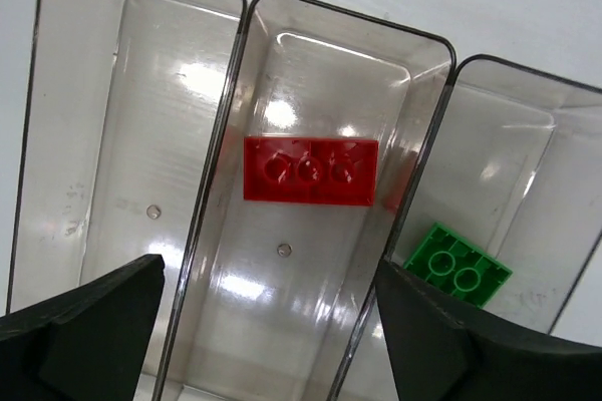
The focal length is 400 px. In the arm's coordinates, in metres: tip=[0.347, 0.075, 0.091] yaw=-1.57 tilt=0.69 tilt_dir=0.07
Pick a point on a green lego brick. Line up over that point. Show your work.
Green lego brick: at (446, 261)
Spot straight below the gripper: (280, 227)
Offset right in the image ≈ 0.085 m
Offset up in the image ≈ -0.010 m
Image right, in the arm's axes = (cos(yaw), sin(yaw)) = (cos(-1.57), sin(-1.57)) = (0.001, -1.000)
Image up, in the arm's axes = (-sin(yaw), cos(yaw)) = (1.000, 0.001)
Move = offset right * image right + offset up * image up = 0.085 * (0.001, -1.000) + (-0.010) * (1.000, 0.001) = (-0.010, -0.085) m
Goal = tip + move = (0.347, 0.075) + (-0.010, -0.085) = (0.337, -0.010) m
Length of the move = sqrt((-0.010)^2 + (-0.085)^2) = 0.086 m
Lined up before the move (within 0.02 m)? 0.086 >= 0.02, so no
